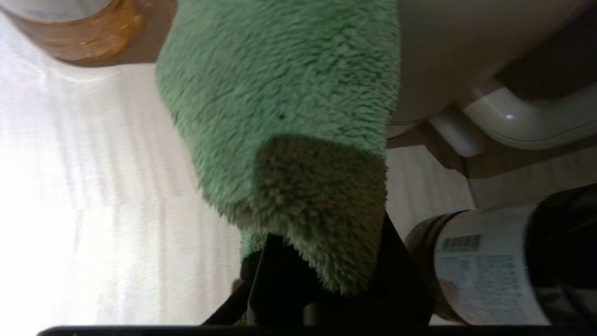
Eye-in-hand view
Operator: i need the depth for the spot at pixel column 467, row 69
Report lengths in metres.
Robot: 0.128
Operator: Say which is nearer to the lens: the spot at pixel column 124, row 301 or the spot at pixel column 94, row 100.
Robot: spot at pixel column 124, row 301
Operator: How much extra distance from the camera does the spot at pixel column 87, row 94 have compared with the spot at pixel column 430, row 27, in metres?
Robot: 0.082
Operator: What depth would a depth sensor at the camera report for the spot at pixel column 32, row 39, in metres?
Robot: 0.159
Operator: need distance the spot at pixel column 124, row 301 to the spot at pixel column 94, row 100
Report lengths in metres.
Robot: 0.123
